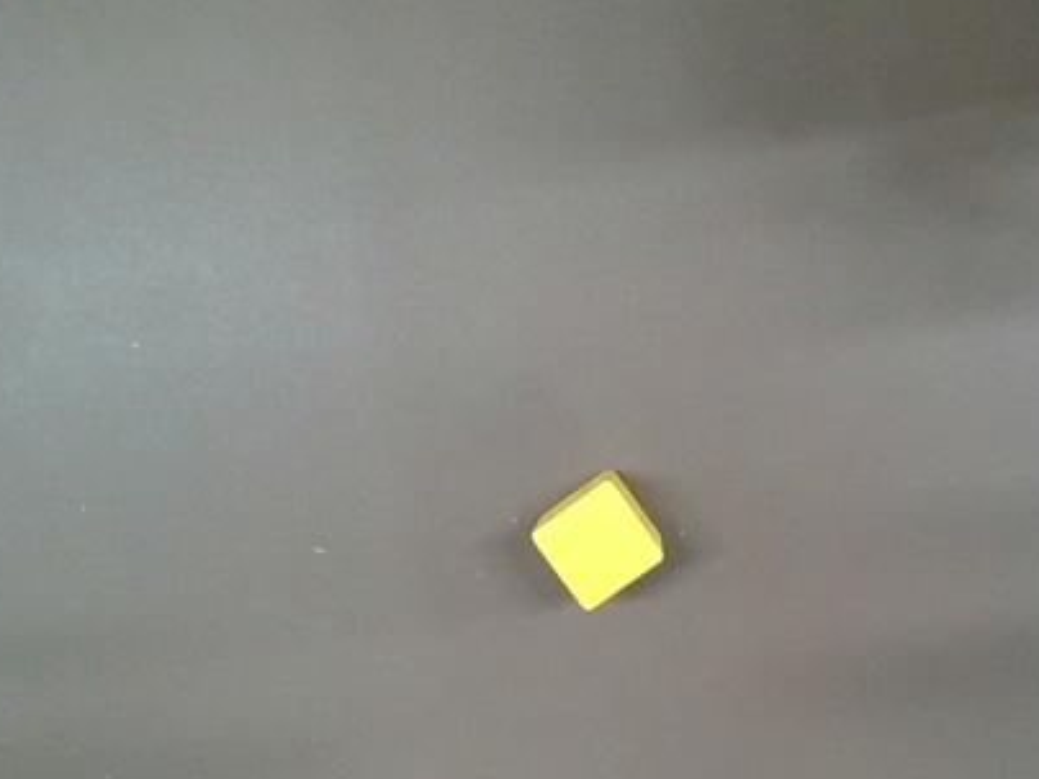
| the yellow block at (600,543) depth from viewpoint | 0.49 m |
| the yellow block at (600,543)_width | 0.05 m |
